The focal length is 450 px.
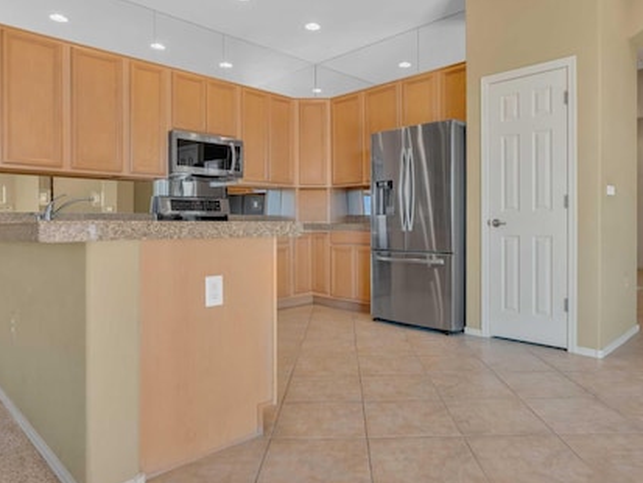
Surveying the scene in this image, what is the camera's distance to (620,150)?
329 centimetres

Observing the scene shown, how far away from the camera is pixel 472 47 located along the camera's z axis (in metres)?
3.61

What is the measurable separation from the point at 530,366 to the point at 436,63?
3.47 meters

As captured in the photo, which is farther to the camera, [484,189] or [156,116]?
[156,116]

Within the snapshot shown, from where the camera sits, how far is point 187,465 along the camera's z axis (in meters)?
1.82

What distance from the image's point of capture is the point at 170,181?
14.6 feet

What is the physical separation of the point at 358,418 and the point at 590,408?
1.17m

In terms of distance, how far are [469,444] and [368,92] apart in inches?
158

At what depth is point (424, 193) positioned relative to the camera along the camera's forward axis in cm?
388

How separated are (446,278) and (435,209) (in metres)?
0.60

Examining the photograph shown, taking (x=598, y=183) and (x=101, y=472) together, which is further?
(x=598, y=183)

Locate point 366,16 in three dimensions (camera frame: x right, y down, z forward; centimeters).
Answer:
(49, -234, 458)

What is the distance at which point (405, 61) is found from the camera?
516 centimetres

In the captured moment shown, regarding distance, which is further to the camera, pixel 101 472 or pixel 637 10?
pixel 637 10

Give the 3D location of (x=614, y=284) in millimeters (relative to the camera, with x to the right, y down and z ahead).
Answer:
(2218, 324, 3175)

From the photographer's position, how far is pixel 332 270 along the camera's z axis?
207 inches

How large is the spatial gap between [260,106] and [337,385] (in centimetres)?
357

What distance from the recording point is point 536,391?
2395 mm

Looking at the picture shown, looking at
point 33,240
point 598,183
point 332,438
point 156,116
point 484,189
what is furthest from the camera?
point 156,116

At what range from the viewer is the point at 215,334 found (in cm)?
187

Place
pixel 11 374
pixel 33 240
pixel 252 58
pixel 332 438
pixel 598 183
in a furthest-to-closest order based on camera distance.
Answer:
pixel 252 58 > pixel 598 183 > pixel 11 374 > pixel 332 438 > pixel 33 240

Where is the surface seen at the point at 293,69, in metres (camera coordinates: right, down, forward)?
(-0.33, -2.21, 5.77)

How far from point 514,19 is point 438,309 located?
2.42m
